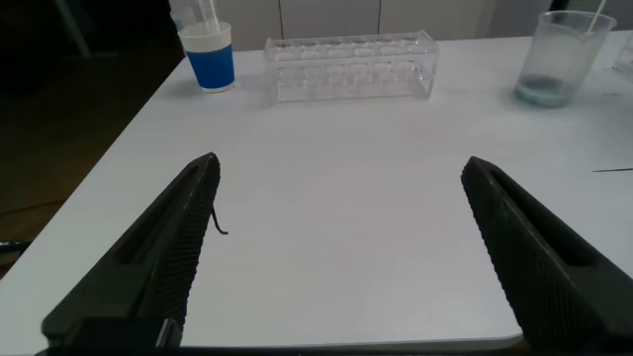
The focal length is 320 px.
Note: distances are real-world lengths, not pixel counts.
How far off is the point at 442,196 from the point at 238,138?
0.820ft

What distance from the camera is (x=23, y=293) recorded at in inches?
9.97

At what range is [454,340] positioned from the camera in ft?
0.69

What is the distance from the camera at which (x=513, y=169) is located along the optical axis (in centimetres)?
33.8

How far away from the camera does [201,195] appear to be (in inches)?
4.06

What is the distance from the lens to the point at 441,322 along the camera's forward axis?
0.720 ft

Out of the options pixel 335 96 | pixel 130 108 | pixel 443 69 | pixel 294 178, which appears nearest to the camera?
pixel 294 178

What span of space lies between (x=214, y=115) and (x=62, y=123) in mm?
2186

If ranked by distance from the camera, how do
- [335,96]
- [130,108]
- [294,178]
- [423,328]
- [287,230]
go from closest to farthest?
[423,328]
[287,230]
[294,178]
[335,96]
[130,108]

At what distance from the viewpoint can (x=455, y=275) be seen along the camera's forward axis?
9.70 inches

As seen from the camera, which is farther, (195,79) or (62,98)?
(62,98)

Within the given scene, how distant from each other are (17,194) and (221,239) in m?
1.85

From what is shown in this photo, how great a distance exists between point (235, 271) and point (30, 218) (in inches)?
65.42

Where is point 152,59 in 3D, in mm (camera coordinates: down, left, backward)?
(-1040, 1400, -2816)

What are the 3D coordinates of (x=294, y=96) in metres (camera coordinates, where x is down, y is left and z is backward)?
(-0.120, 0.025, -0.476)

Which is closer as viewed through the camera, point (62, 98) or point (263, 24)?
point (263, 24)

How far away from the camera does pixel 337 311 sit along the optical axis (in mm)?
229

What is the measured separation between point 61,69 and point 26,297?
3.35m

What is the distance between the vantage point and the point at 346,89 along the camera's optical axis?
0.47 metres

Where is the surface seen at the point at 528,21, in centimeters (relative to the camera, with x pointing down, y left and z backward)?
(-57.3, -80.1, -116.4)

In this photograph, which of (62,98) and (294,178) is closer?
(294,178)

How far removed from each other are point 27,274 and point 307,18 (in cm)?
125.9

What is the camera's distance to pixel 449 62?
1.839 feet
